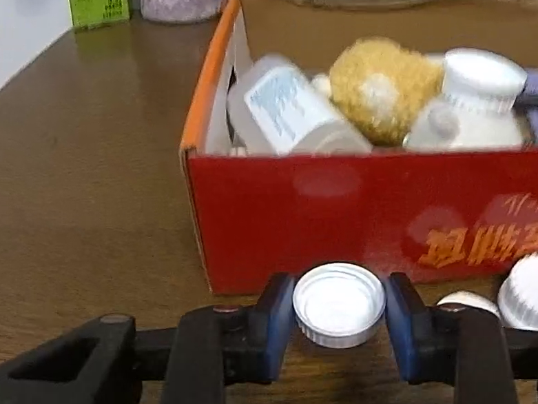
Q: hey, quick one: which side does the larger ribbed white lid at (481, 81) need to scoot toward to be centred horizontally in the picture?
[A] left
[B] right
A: A
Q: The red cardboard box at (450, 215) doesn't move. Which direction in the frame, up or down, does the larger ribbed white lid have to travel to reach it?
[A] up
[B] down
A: B
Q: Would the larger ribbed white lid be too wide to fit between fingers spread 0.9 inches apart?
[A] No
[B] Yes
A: B
